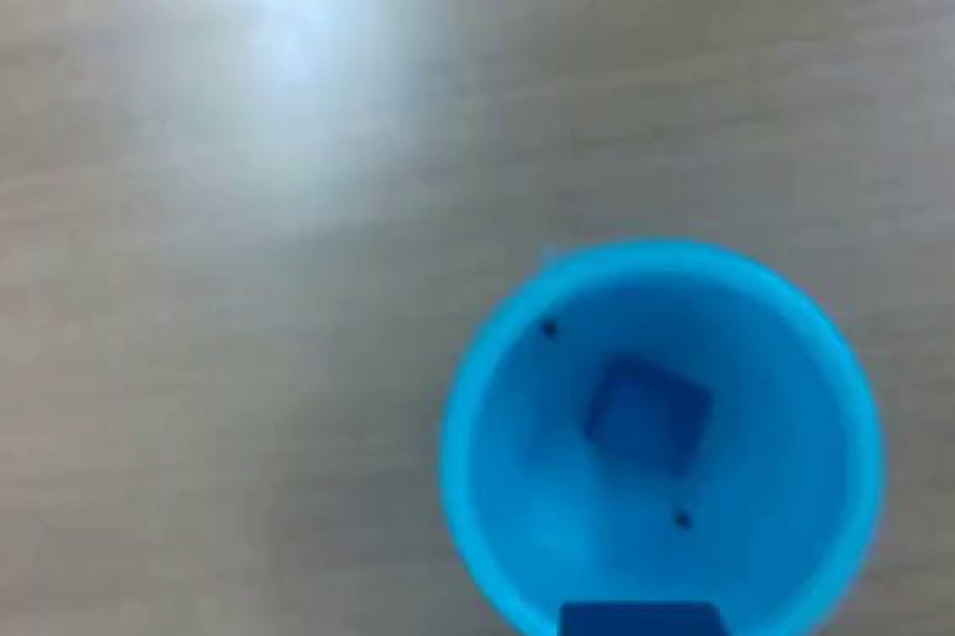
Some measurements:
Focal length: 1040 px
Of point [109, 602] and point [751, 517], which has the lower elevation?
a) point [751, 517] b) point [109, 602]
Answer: b
